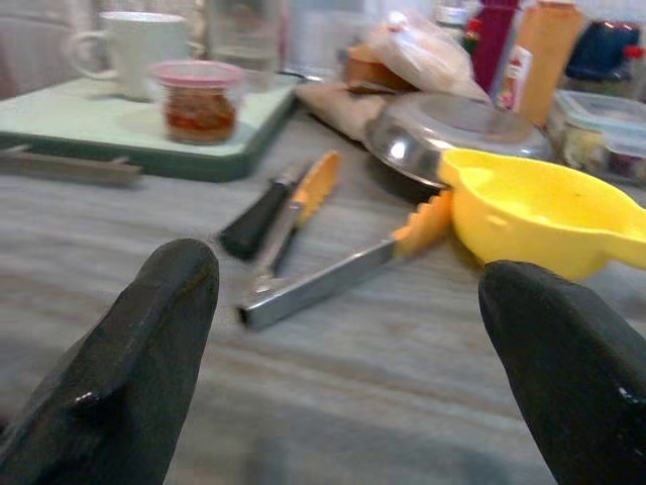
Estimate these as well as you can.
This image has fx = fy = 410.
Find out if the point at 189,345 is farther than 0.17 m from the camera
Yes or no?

No.

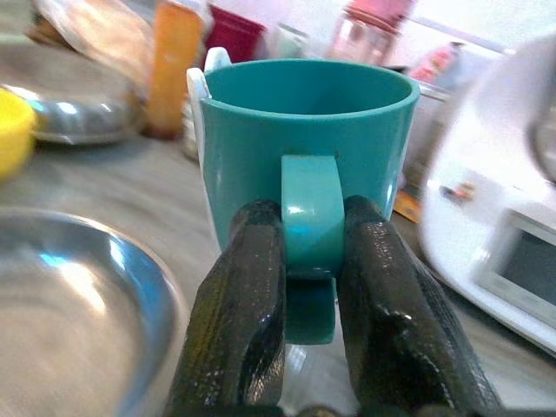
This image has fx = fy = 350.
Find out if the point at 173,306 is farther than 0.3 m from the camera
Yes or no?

No.

